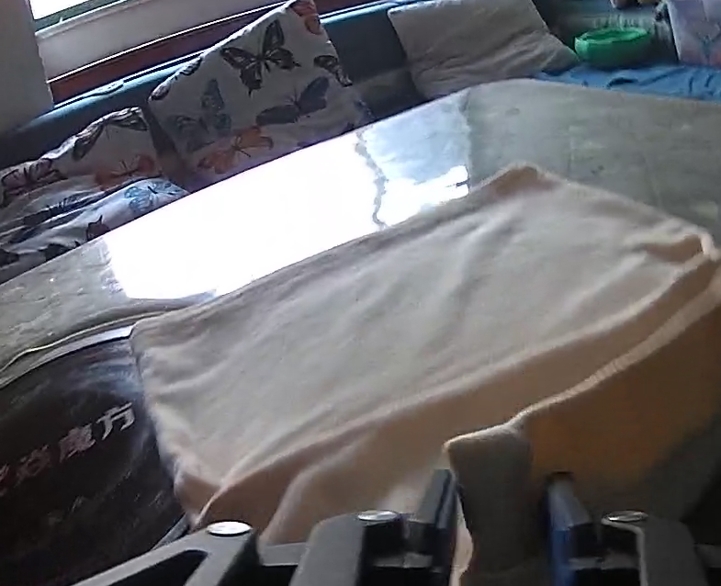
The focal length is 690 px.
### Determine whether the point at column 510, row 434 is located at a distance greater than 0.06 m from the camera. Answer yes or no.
Yes

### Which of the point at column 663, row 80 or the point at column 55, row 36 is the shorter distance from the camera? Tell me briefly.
Going with the point at column 663, row 80.

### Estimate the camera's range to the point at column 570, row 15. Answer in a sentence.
The point at column 570, row 15 sits about 2.42 m away.

